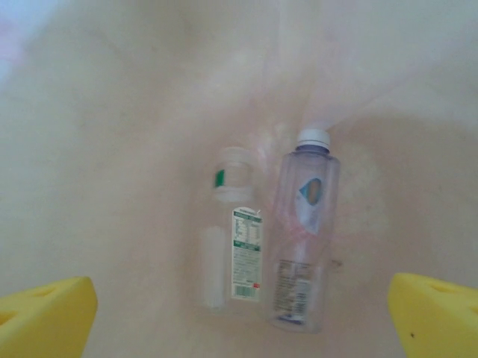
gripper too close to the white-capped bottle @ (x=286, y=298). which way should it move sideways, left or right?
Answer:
Left
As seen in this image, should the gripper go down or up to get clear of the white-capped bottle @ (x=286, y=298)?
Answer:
Up
